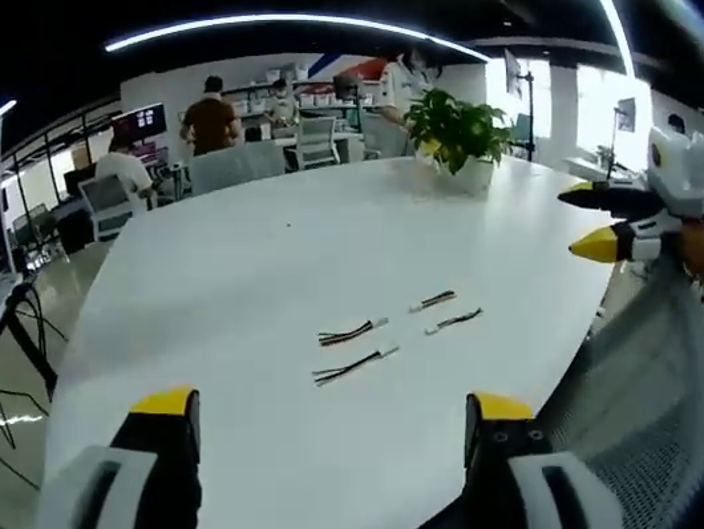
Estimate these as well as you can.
- What depth does the camera see the spot at pixel (469, 61) at (millimeters)?
= 4934
- From the camera's point of view, which is nearer: the white table @ (247, 269) or the spot at pixel (247, 323)?
= spot at pixel (247, 323)
- Is the spot at pixel (542, 221) farther from the camera than the spot at pixel (485, 85), or is it the other way around?
= spot at pixel (485, 85)
- Calculate the distance from the spot at pixel (485, 85) to the white table @ (247, 269). Answer in millimeters.
= 6822
- Find the distance between the spot at pixel (253, 153) and the camera. Answer in millimeters.
= 1206
- Please tell me the depth of the spot at pixel (517, 378) as seen from the camera. Answer in millimeters.
= 253
